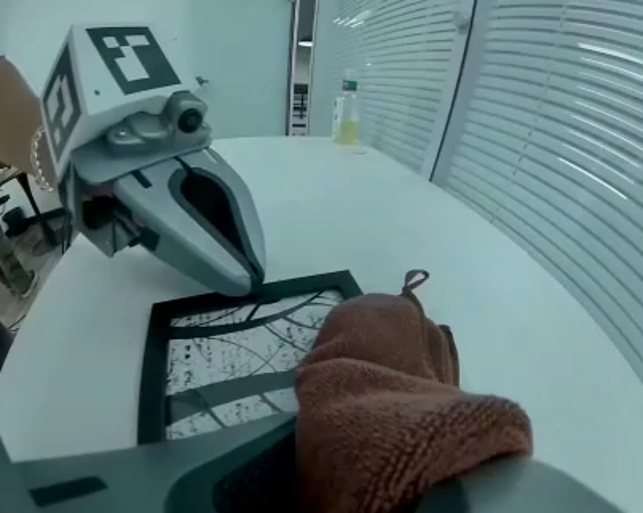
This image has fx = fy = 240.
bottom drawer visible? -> no
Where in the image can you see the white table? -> (517, 306)
